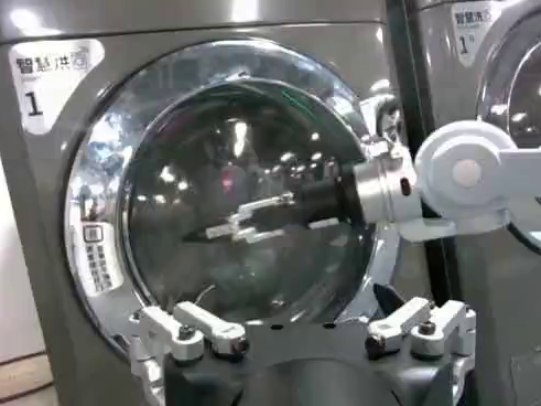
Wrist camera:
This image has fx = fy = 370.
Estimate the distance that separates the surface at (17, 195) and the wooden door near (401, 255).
I can't find the wooden door in this picture.
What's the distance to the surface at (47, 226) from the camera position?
Roughly 50.8 cm
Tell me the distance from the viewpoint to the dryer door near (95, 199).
Roughly 51.1 cm
